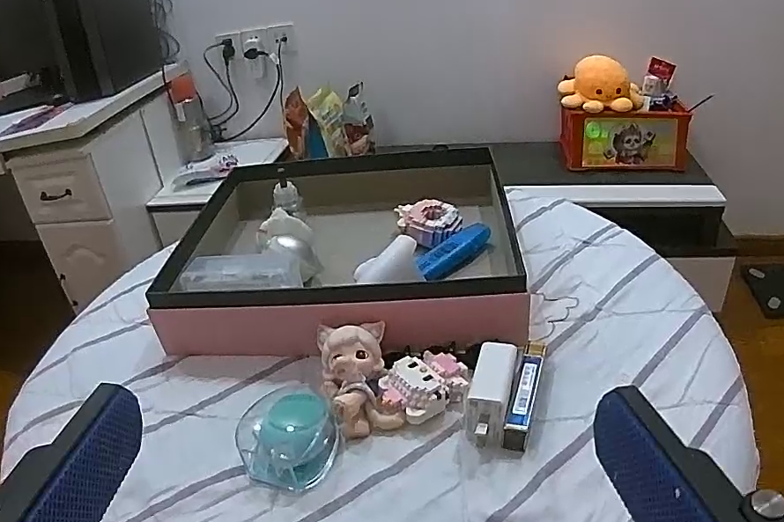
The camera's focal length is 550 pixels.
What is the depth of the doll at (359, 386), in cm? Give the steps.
Actual span ~ 7.1 cm
Edges: (346, 325), (369, 432)
Apparent span = sqrt((369 - 346)**2 + (432 - 325)**2) = 109 px
Distance = focal length * actual span / apparent span = 550 * 7.1 / 109 = 35.8 cm
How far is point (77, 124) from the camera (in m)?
1.131
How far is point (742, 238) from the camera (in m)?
1.470
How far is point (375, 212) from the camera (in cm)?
56.7
